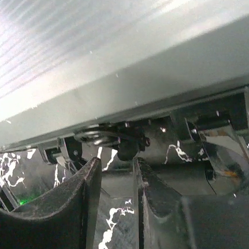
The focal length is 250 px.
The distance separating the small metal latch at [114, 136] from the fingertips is 0.7 in.
